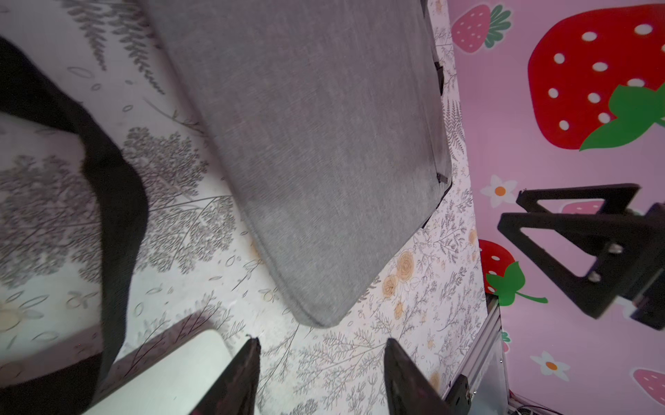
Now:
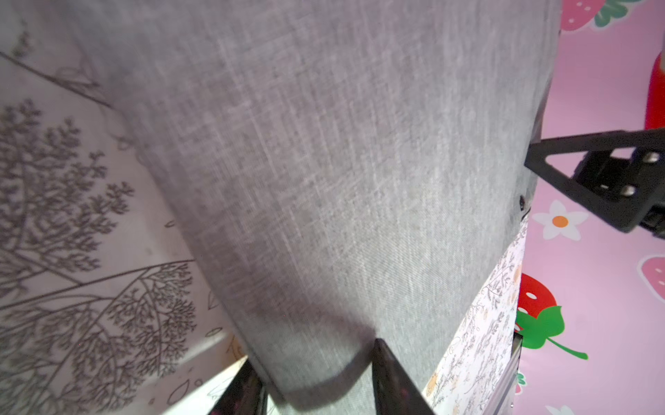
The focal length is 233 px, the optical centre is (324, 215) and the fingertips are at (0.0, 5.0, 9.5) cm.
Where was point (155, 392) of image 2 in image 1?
[220, 257]
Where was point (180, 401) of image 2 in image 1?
[231, 266]
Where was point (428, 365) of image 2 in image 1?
[365, 271]
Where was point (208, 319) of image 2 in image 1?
[241, 225]
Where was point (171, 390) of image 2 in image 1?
[227, 258]
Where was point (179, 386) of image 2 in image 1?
[230, 258]
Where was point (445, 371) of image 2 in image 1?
[410, 304]
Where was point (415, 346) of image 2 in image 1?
[350, 252]
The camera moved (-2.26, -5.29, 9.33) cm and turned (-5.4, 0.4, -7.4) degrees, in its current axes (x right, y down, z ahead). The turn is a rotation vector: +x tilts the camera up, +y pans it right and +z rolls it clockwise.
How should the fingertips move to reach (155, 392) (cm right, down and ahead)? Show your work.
Match in image 1: (220, 257)
Lens distortion: small
With the camera's turn undone = (220, 257) rotated by (5.4, -0.4, 7.4) degrees = (216, 221)
Shift in y = 221 − 392 = -171 px
Pixels from centre = 221 − 215 = 6 px
Depth = (focal length × move down − pixels from centre × move ahead) / shift = (233 × (-5.29) − 6 × 9.33) / (-171) = (-1232.57 − 55.98) / (-171) = -1288.55 / (-171) = 7.5 cm
Right of the camera ≈ -5.5 cm
Down from the camera ≈ 5.4 cm
From the fingertips = (right, down, depth) − fingertips = (-5.5, 5.4, 7.5) − (0.0, 5.0, 9.5) = (-5.5, 0.4, -2.0) cm
Between the fingers? no
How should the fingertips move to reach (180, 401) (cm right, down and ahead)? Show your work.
Match in image 1: (231, 266)
Lens distortion: small
With the camera's turn undone = (231, 266) rotated by (5.4, -0.4, 7.4) degrees = (226, 231)
Shift in y = 231 − 401 = -170 px
Pixels from centre = 231 − 215 = 16 px
Depth = (focal length × move down − pixels from centre × move ahead) / shift = (233 × (-5.29) − 16 × 9.33) / (-170) = (-1232.57 − 149.28) / (-170) = -1381.85 / (-170) = 8.1 cm
Right of the camera ≈ -5.0 cm
Down from the camera ≈ 6.1 cm
From the fingertips = (right, down, depth) − fingertips = (-5.0, 6.1, 8.1) − (0.0, 5.0, 9.5) = (-5.0, 1.1, -1.4) cm
Between the fingers? no
